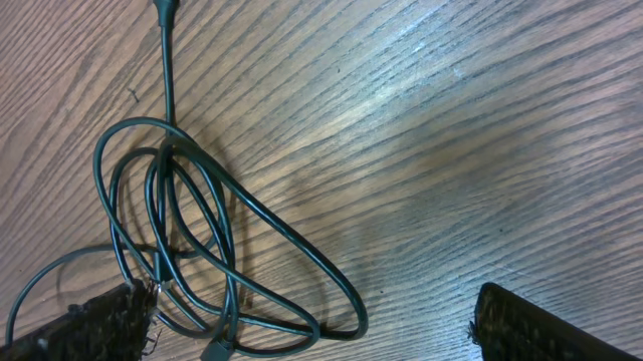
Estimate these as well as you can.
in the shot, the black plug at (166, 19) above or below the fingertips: Above.
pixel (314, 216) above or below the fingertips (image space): Above.
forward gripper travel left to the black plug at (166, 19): 0.133 meters.
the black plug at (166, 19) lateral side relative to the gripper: Left.
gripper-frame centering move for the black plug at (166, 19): Left 0.088 meters; up 0.077 meters.
